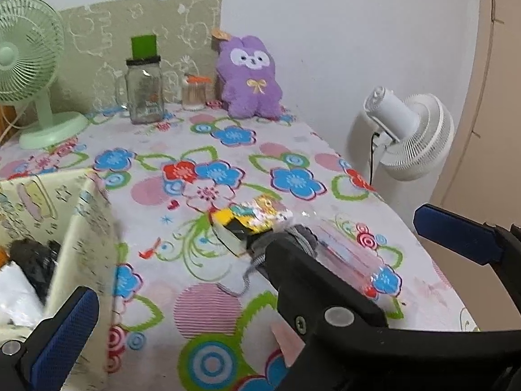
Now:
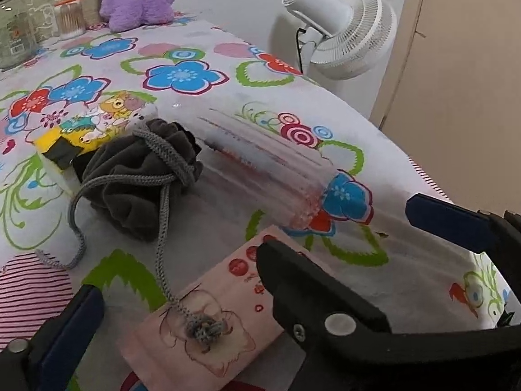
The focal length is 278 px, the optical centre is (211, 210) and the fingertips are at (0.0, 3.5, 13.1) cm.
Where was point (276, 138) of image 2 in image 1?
[353, 241]
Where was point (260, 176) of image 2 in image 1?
[345, 265]
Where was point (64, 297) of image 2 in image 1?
[236, 311]
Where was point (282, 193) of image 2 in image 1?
[355, 275]
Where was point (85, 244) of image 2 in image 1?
[248, 284]
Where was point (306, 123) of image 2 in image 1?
[372, 232]
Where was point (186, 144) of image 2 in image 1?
[315, 243]
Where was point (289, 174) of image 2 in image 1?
[360, 265]
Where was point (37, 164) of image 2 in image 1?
[203, 226]
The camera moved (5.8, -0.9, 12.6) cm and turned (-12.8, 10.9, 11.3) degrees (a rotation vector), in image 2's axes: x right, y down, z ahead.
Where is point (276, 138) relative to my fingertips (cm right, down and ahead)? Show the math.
Same point in image 1: (353, 241)
Lens distortion: too large to triangulate
Estimated depth ≈ 15.2 cm
Right of the camera ≈ 3.7 cm
Down from the camera ≈ -4.1 cm
From the fingertips = (right, down, depth) - fingertips = (3.7, -4.1, 15.2) - (0.0, 3.5, 13.1) = (3.7, -7.6, 2.1) cm
Would closing now pinch that exact spot? no
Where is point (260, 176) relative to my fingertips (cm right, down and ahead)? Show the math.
Same point in image 1: (345, 265)
Lens distortion: too large to triangulate
Estimated depth ≈ 14.3 cm
Right of the camera = (x - centre x) * depth / focal length = (260 - 211) * 14.3 / 278 = 2.5 cm
Down from the camera = (y - centre y) * depth / focal length = (176 - 210) * 14.3 / 278 = -1.7 cm
From the fingertips = (right, down, depth) - fingertips = (2.5, -1.7, 14.3) - (0.0, 3.5, 13.1) = (2.5, -5.2, 1.2) cm
Would closing now pinch that exact spot? no
